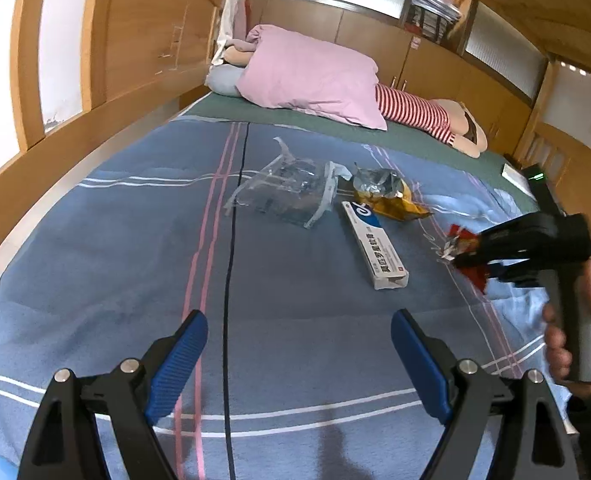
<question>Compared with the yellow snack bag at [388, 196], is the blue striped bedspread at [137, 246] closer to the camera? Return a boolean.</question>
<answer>true</answer>
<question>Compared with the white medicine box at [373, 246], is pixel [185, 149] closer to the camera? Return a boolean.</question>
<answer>false</answer>
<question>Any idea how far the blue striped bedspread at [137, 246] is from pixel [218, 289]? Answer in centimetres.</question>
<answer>Estimated: 10.4 centimetres.</answer>
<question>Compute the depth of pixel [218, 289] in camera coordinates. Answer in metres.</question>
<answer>I'd say 0.228 metres.</answer>
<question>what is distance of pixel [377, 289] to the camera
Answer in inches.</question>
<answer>Depth: 10.6 inches.</answer>
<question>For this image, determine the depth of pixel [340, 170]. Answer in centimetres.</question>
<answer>The depth is 31.1 centimetres.</answer>
